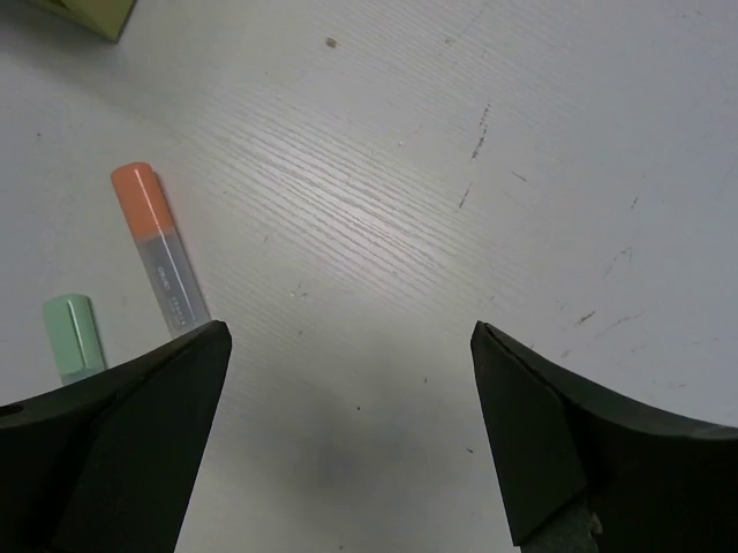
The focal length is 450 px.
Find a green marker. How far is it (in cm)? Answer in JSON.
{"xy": [67, 313], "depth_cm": 25.7}
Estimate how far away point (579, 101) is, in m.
0.280
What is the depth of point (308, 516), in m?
0.274
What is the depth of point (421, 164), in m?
0.277
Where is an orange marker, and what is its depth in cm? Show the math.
Location: (136, 187)
Edge pixels: (140, 255), (180, 239)
Size in the image = sqrt((180 - 140)^2 + (255 - 239)^2) = 43 px
Real size: about 2.6 cm
Distance = focal length * real size / size in the image = 450 * 2.6 / 43 = 27.2 cm
